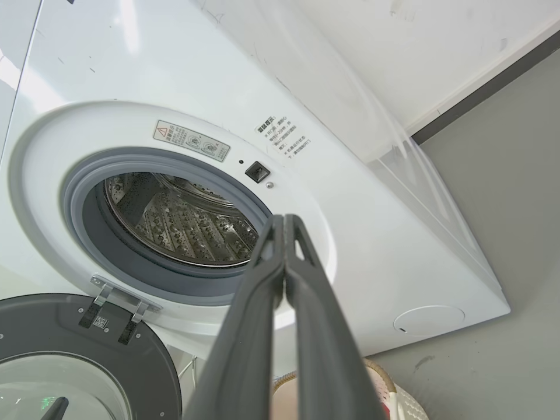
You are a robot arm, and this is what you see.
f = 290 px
From the camera's viewpoint, the closer of the spot at pixel 104,108 and the spot at pixel 276,17 is the spot at pixel 104,108.
From the camera's viewpoint, the closer of the spot at pixel 475,336 and the spot at pixel 186,164 is the spot at pixel 186,164.
From the camera's viewpoint, the closer of the spot at pixel 208,336 and the spot at pixel 486,143 is the spot at pixel 208,336.
The distance from the spot at pixel 553,69 to the spot at pixel 104,108 is 37.7 in.
The distance between the lens and the spot at pixel 553,69 is 26.1 in.
The segment joining the spot at pixel 186,164 and the spot at pixel 208,336 has a length of 16.4 in.
